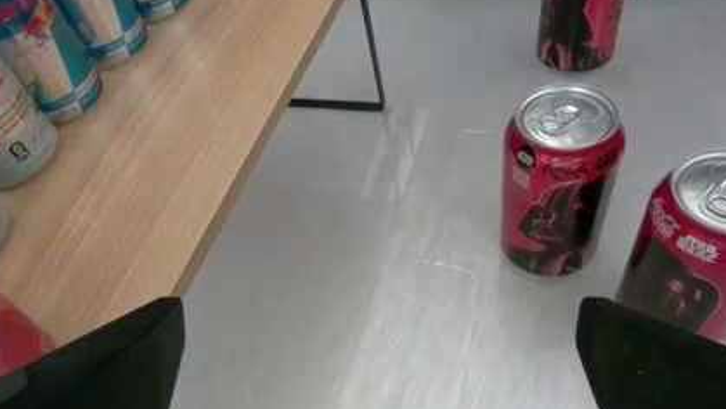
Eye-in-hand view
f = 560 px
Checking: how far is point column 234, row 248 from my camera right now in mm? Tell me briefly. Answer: 456 millimeters or so.
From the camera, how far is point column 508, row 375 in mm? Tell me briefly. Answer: The camera is 355 millimeters from point column 508, row 375.
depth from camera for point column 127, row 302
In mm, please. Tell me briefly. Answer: Depth: 253 millimeters.
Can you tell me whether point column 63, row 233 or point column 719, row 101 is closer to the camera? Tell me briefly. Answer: Point column 63, row 233 is closer to the camera.
